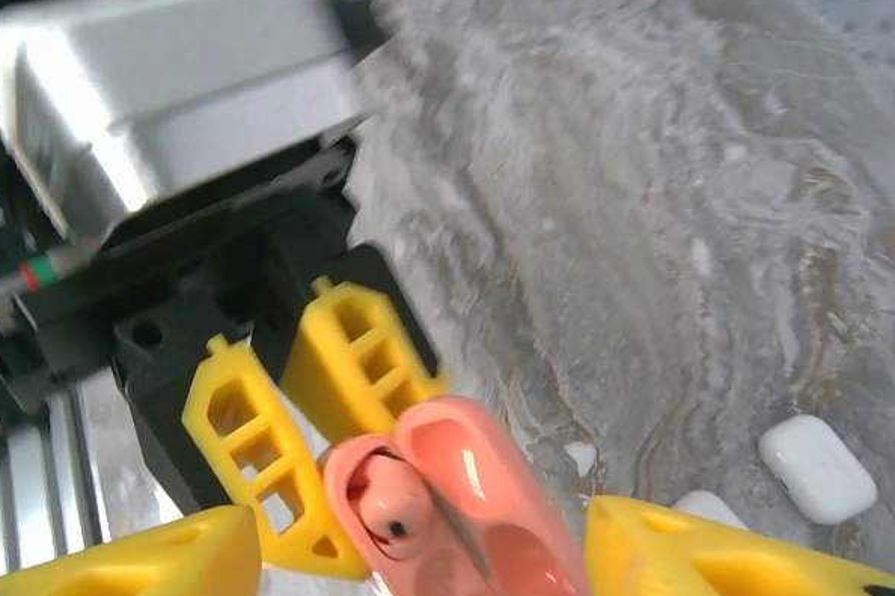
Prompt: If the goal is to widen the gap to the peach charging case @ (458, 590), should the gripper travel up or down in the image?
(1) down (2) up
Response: (2) up

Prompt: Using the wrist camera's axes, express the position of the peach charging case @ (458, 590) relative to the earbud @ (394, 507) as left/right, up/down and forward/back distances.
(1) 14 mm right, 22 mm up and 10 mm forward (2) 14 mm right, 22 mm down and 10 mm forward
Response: (2) 14 mm right, 22 mm down and 10 mm forward

